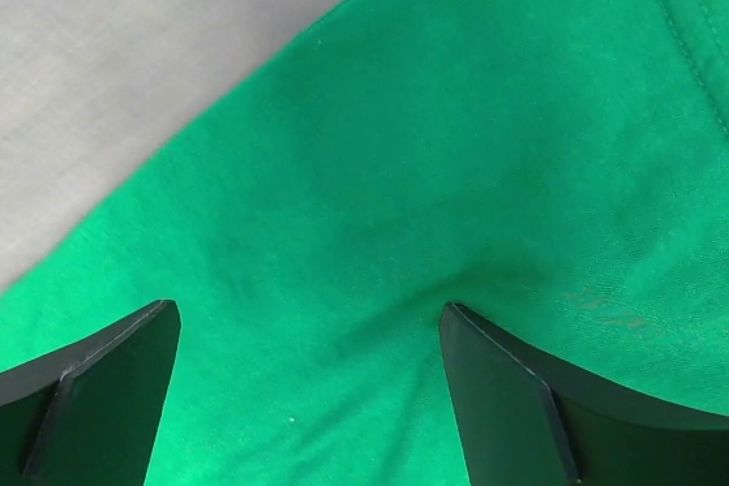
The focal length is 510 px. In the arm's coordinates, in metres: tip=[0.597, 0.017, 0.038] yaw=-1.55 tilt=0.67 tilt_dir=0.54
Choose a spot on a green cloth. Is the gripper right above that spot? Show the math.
Green cloth: pixel (493, 136)
Going straight down, the gripper lands at: (324, 292)
Offset right in the picture ≈ 0.046 m
Offset up in the picture ≈ 0.051 m
Picture right, in the arm's axes = (cos(yaw), sin(yaw)) = (cos(-1.55), sin(-1.55)) = (0.021, -1.000)
Picture up, in the arm's axes = (-sin(yaw), cos(yaw)) = (1.000, 0.021)
Move = offset right · picture right + offset up · picture up = 0.046 · (0.021, -1.000) + 0.051 · (1.000, 0.021) = (0.052, -0.045) m
Target = tip + move = (0.597, 0.017) + (0.052, -0.045) = (0.649, -0.028) m
Distance to move = √(0.052² + (-0.045)²) = 0.069 m
Lined up (within 0.02 m)? 0.069 ≥ 0.02, so no
